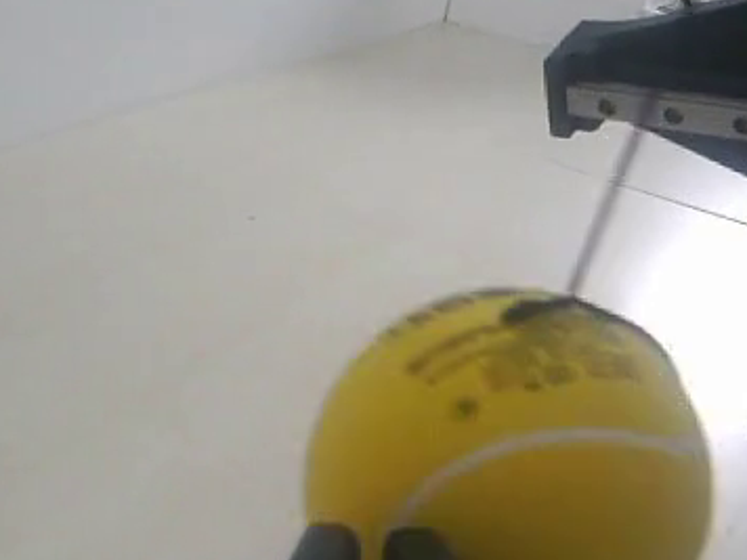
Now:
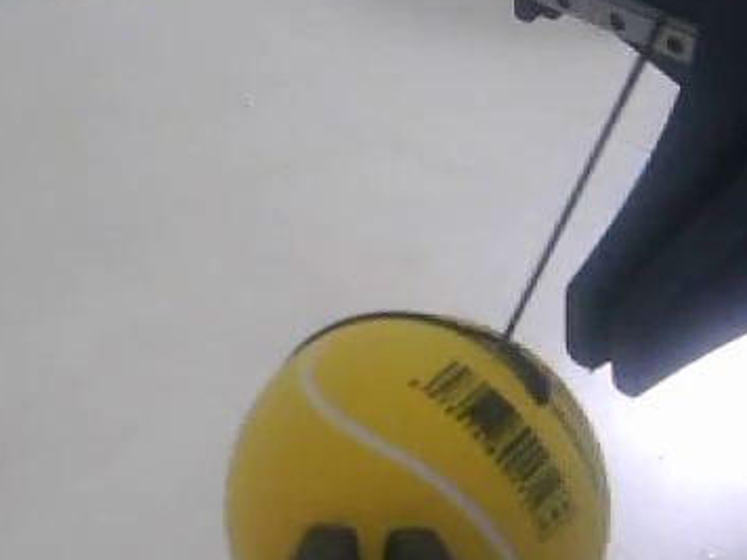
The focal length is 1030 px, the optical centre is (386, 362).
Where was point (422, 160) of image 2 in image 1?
[436, 244]
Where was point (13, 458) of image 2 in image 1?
out of view
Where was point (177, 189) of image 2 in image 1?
[203, 320]
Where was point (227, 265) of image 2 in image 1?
[266, 393]
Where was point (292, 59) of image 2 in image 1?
[291, 159]
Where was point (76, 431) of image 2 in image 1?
out of view
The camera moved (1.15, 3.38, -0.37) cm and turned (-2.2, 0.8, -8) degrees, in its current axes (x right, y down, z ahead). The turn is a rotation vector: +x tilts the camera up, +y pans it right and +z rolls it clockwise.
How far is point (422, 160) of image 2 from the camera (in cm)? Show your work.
In image 1: (436, 244)
Lens distortion: small
With the camera's turn undone = (436, 244) rotated by (2.2, -0.8, 8) degrees = (441, 211)
Parallax in y = 211 - 160 = 51 px
Pixels from centre = 211 - 362 = -151 px
Depth = (focal length * move down - pixels from centre * move ahead) / parallax = (1030 * 3.38 - (-151) * (-0.37)) / 51 = (3481.4 - 55.87) / 51 = 3425.53 / 51 = 67.2 cm
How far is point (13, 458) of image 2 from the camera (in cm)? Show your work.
In image 1: out of view, so can't triangulate
Depth by eye ~ 34.5 cm
